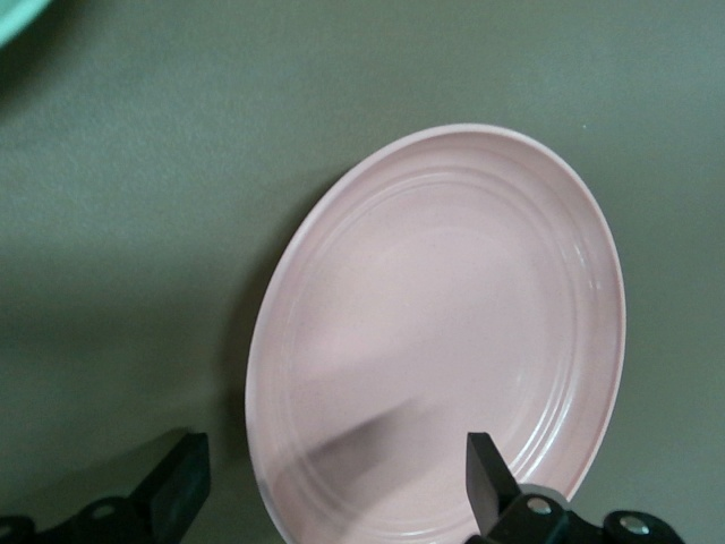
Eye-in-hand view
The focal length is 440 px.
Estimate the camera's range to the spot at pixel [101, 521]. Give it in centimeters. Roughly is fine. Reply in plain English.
From the viewpoint of this photo, the spot at pixel [101, 521] is 10 cm away.

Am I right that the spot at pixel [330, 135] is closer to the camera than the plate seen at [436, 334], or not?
Yes

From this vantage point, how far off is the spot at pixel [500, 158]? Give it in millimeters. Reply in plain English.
The spot at pixel [500, 158] sits 189 mm from the camera.

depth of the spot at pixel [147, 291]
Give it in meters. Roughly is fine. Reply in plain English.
The camera sees the spot at pixel [147, 291] at a depth of 0.14 m.

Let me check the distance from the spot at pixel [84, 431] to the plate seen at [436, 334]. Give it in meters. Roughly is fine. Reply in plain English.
The spot at pixel [84, 431] and the plate seen at [436, 334] sit about 0.14 m from each other.

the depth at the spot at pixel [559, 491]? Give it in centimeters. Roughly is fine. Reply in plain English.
The spot at pixel [559, 491] lies at roughly 22 cm from the camera.

